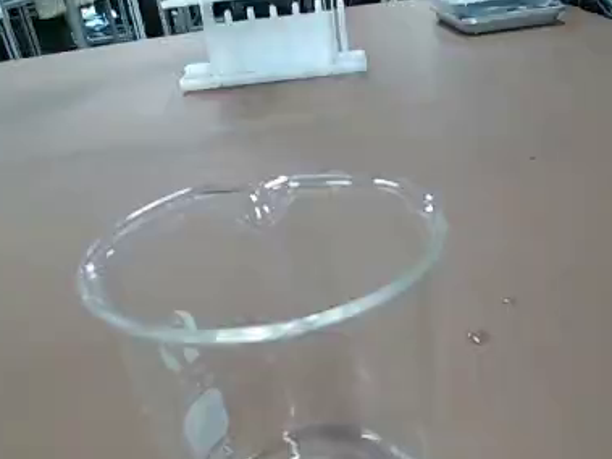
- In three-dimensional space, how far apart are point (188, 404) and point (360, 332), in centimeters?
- 8 centimeters
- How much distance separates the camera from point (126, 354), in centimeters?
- 28 centimeters
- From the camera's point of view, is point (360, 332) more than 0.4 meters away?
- No
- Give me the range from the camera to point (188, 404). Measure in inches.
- 7 inches
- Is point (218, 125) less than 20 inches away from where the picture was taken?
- No
